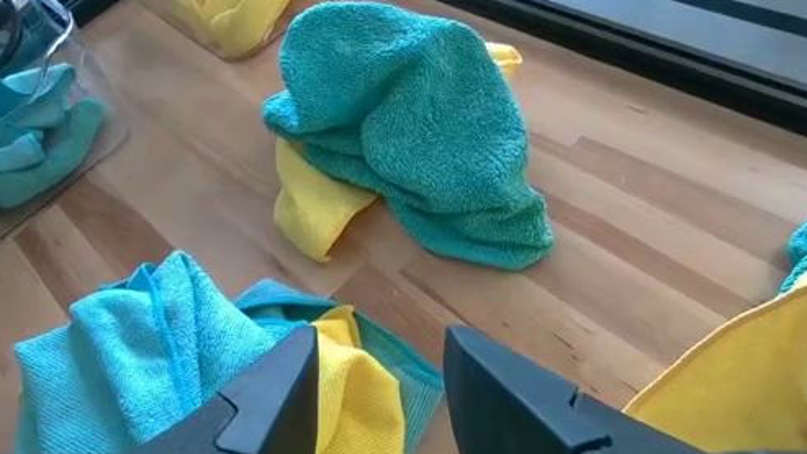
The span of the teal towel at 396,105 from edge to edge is 116 mm.
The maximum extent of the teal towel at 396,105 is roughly 198 mm.
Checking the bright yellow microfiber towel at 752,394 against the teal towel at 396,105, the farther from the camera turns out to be the teal towel.
